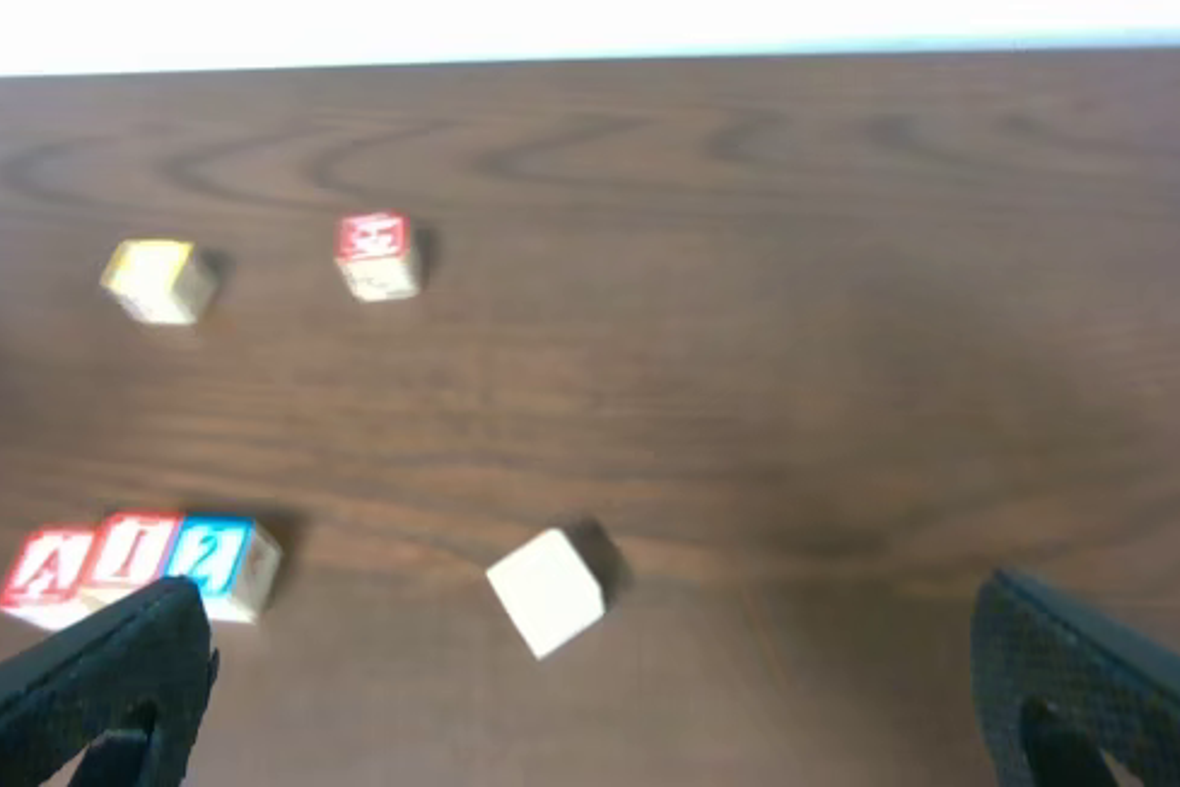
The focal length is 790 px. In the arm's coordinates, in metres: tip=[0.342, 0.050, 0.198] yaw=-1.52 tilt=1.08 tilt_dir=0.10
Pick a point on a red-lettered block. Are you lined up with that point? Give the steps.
Red-lettered block: at (39, 597)
Spot straight below the gripper: below the picture
Gap right in the picture ≈ -0.220 m
Gap up in the picture ≈ 0.072 m
Picture right, in the arm's axes = (cos(yaw), sin(yaw)) = (cos(-1.52), sin(-1.52)) = (0.051, -0.999)
Picture up, in the arm's axes = (-sin(yaw), cos(yaw)) = (0.999, 0.051)
Move = gap right × picture right + gap up × picture up = -0.220 × (0.051, -0.999) + 0.072 × (0.999, 0.051) = (0.061, 0.223) m
Goal = tip + move = (0.342, 0.050) + (0.061, 0.223) = (0.403, 0.273) m
Length of the move = √(0.061² + 0.223²) = 0.231 m
Lined up (within 0.02 m)? 0.231 ≥ 0.02, so no
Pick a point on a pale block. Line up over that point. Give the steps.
Pale block: at (548, 590)
Spot straight below the gripper: below the picture
Gap right in the picture ≈ -0.027 m
Gap up in the picture ≈ 0.071 m
Picture right, in the arm's axes = (cos(yaw), sin(yaw)) = (cos(-1.52), sin(-1.52)) = (0.051, -0.999)
Picture up, in the arm's axes = (-sin(yaw), cos(yaw)) = (0.999, 0.051)
Move = gap right × picture right + gap up × picture up = -0.027 × (0.051, -0.999) + 0.071 × (0.999, 0.051) = (0.070, 0.031) m
Goal = tip + move = (0.342, 0.050) + (0.070, 0.031) = (0.412, 0.081) m
Length of the move = √(0.070² + 0.031²) = 0.077 m
Lined up before moving (within 0.02 m)? 0.077 ≥ 0.02, so no
